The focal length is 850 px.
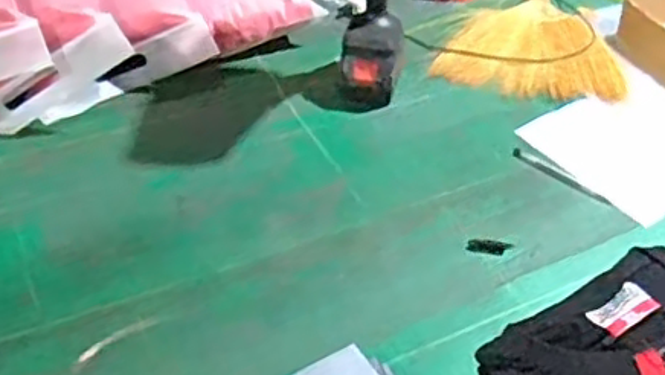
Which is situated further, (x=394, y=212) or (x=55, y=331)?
(x=394, y=212)

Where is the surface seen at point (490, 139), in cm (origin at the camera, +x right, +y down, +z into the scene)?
(19.7, -6.0, 104.3)

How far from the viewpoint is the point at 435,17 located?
125.5 centimetres

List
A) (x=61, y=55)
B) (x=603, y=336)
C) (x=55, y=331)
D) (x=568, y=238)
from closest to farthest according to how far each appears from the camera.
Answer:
(x=603, y=336) → (x=55, y=331) → (x=568, y=238) → (x=61, y=55)

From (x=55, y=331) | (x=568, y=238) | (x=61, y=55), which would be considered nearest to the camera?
(x=55, y=331)

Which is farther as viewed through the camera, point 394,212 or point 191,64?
point 191,64

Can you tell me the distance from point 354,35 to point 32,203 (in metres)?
0.422

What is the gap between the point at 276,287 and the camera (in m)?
0.859

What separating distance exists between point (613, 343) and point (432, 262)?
276 millimetres

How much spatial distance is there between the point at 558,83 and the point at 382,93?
24.0cm

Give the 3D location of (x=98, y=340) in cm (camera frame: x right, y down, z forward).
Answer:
(-21.5, 14.2, 81.3)

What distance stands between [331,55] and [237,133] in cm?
18.8

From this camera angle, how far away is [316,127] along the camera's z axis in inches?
41.64

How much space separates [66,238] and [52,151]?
13.9cm

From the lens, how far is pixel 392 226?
0.921 meters

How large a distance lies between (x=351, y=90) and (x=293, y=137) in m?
0.105

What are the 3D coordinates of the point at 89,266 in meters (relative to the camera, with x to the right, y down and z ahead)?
(-0.243, 0.079, 0.884)

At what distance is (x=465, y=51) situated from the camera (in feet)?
3.862

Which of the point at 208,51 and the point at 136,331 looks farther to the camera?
the point at 208,51

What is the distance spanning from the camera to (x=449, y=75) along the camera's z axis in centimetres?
115.9

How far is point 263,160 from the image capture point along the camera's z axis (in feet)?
3.328

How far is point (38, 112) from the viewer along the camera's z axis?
1.056 meters

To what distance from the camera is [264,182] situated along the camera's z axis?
99.1 cm
